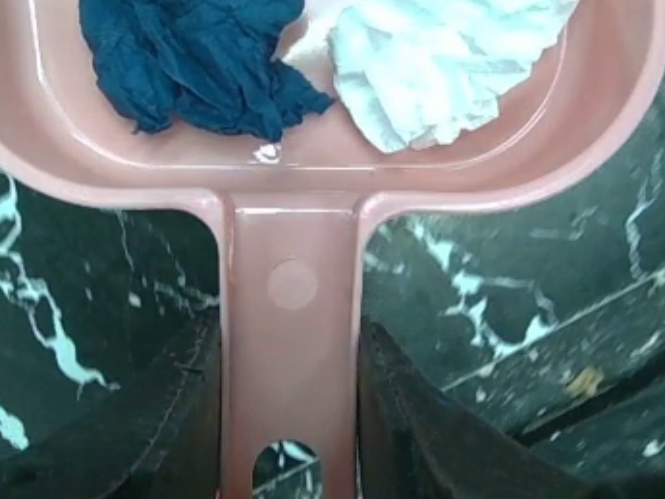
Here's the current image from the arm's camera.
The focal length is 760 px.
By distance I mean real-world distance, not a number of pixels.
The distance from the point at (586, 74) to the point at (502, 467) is 4.4 inches.
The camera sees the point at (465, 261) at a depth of 10.0 inches.
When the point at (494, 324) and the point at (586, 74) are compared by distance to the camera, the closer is the point at (586, 74).
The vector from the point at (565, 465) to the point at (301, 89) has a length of 7.2 inches.
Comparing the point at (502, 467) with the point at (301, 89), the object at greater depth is the point at (301, 89).
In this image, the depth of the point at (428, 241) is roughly 9.9 inches.
